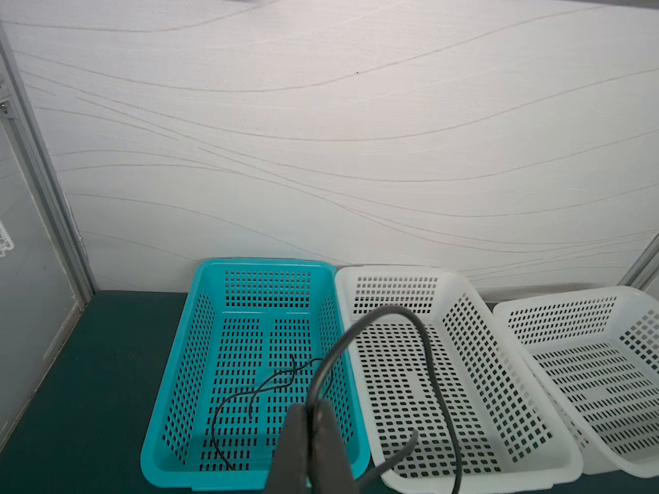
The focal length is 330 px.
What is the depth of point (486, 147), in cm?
55.9
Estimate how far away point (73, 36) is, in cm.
45.2
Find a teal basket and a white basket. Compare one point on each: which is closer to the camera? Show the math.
Teal basket: pixel (259, 314), depth ≈ 66.8 cm
White basket: pixel (519, 449), depth ≈ 47.2 cm
Depths: 47.2 < 66.8
Closer: white basket
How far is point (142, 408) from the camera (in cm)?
51.5
